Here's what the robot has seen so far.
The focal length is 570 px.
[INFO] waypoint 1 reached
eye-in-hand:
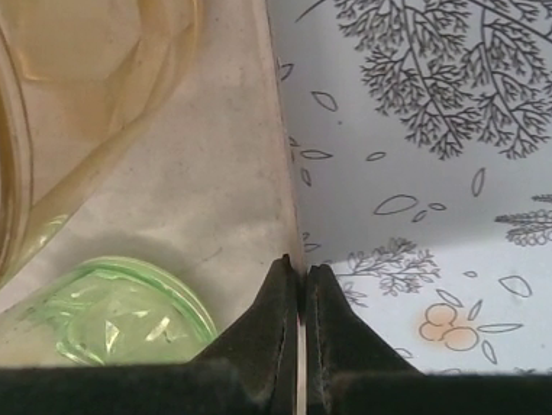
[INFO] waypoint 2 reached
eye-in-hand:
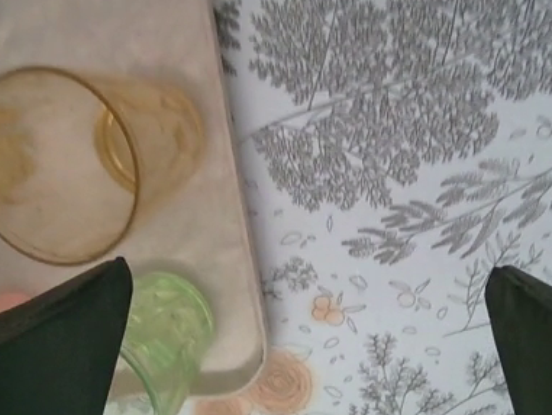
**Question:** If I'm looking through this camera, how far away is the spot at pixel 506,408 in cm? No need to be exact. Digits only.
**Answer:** 27

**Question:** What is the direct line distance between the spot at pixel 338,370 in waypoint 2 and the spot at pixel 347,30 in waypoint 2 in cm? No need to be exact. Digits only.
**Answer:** 17

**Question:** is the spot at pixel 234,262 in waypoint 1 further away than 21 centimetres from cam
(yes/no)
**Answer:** No

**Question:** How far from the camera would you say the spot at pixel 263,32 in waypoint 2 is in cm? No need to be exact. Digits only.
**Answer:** 25

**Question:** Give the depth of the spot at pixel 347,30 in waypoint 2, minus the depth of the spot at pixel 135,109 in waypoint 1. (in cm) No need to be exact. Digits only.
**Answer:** 10

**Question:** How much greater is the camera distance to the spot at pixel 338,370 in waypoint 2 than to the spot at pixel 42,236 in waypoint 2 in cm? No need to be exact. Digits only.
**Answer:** 4

